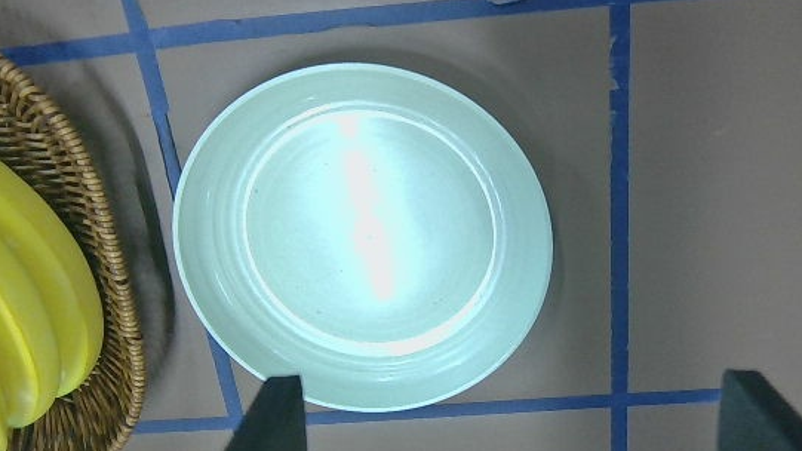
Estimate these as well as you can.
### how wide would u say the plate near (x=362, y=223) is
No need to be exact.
Best guess: 19 cm.

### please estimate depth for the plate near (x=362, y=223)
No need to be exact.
The depth is 38 cm.

